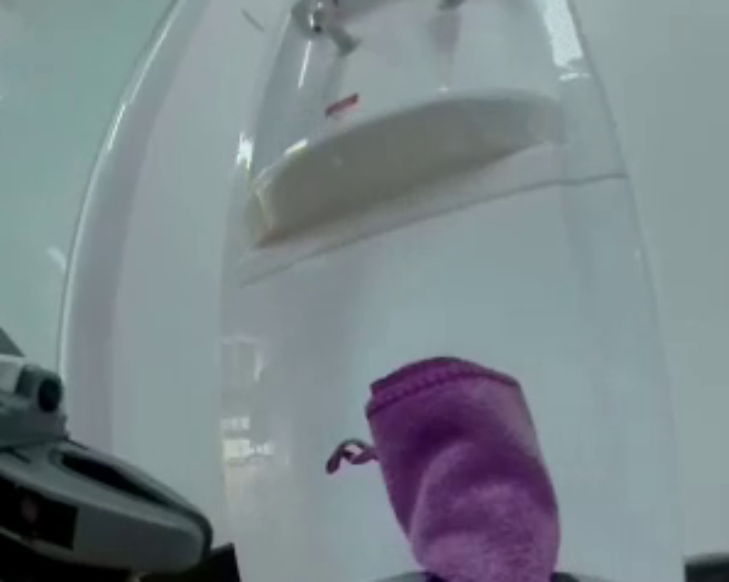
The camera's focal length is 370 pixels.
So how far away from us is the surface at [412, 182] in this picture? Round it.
0.21 meters
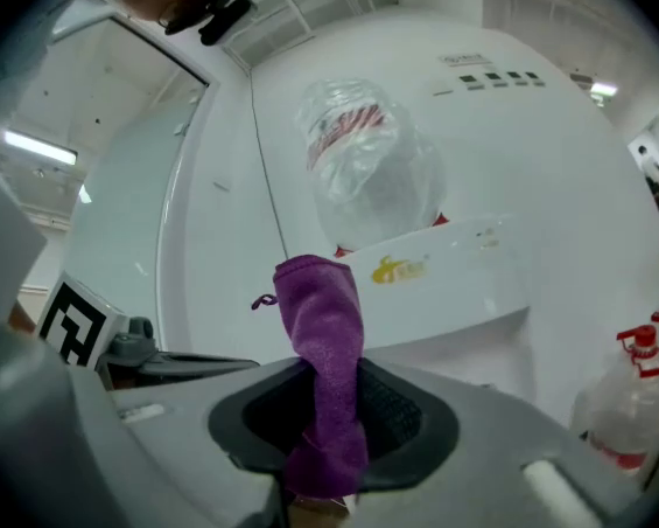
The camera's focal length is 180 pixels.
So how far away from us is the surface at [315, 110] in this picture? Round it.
0.32 meters
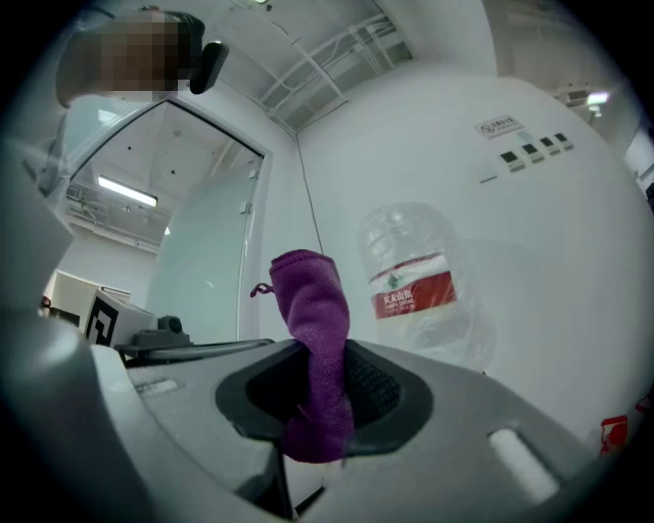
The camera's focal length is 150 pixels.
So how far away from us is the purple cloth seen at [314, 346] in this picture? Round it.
0.09 meters
